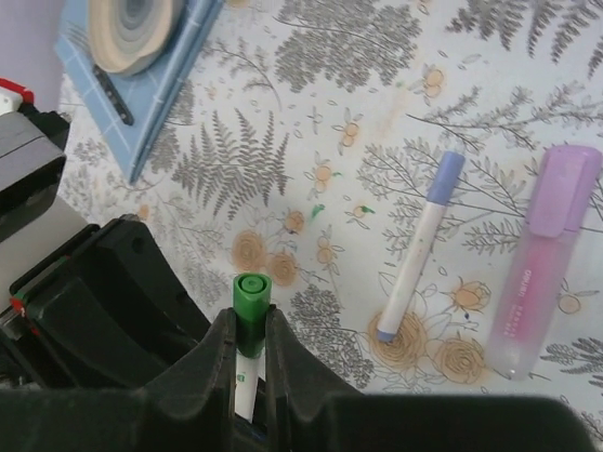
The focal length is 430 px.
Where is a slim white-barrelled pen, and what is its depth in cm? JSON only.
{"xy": [449, 167], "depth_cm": 24.4}
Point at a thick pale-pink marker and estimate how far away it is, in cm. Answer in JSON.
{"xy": [571, 168], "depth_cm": 19.7}
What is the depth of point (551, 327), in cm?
21.8
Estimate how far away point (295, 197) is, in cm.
33.3
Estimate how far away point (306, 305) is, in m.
0.328
